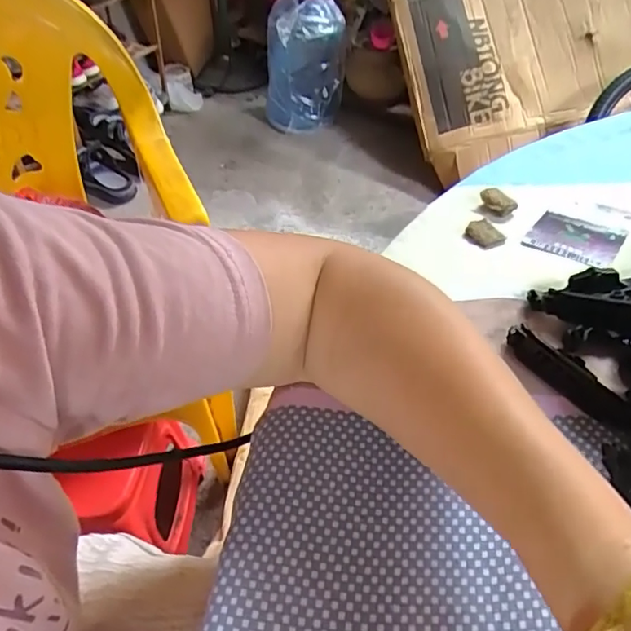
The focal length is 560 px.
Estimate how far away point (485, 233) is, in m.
0.411
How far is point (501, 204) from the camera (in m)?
0.429
